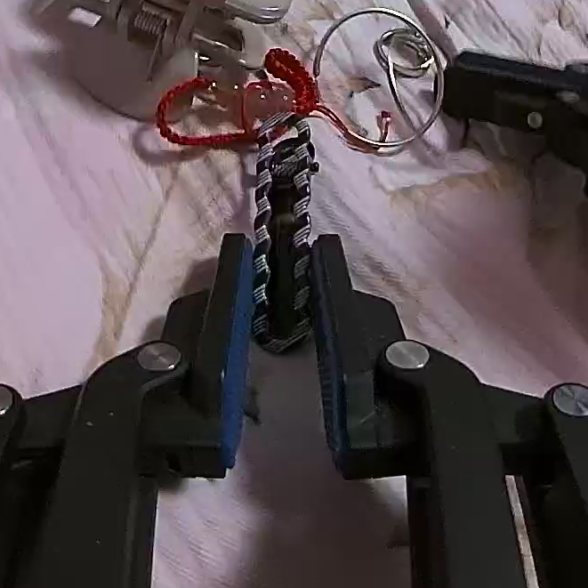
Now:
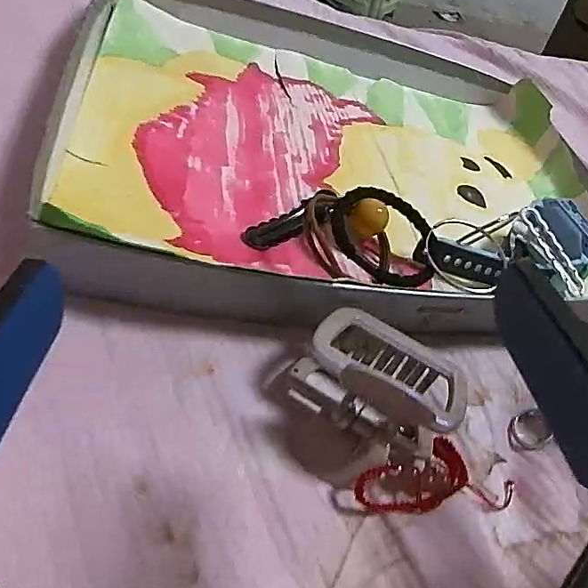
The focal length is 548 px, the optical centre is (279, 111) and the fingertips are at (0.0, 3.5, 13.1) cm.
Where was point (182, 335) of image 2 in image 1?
out of view
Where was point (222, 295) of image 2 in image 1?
out of view
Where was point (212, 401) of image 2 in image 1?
out of view
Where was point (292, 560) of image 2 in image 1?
[82, 219]
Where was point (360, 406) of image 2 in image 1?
out of view
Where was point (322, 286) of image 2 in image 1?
out of view
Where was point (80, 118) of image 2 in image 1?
out of view
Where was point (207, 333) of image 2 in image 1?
out of view
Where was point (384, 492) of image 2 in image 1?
[202, 124]
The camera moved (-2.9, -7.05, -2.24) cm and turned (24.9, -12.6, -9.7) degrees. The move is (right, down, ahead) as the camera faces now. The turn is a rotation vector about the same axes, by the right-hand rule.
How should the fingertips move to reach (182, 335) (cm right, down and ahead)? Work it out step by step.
Same point in image 1: out of view, so can't triangulate
Depth by eye ≈ 18.7 cm
Right of the camera ≈ -3.5 cm
Down from the camera ≈ 8.2 cm
From the fingertips = (right, down, depth) − fingertips = (-3.5, 8.2, 18.7) − (0.0, 3.5, 13.1) = (-3.5, 4.7, 5.6) cm
Would the fingertips close on that exact spot? no
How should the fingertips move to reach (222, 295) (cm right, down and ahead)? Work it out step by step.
Same point in image 1: out of view, so can't triangulate
Depth by eye ≈ 18.9 cm
Right of the camera ≈ -2.0 cm
Down from the camera ≈ 6.6 cm
From the fingertips = (right, down, depth) − fingertips = (-2.0, 6.6, 18.9) − (0.0, 3.5, 13.1) = (-2.0, 3.1, 5.8) cm
Would the fingertips close on that exact spot? no
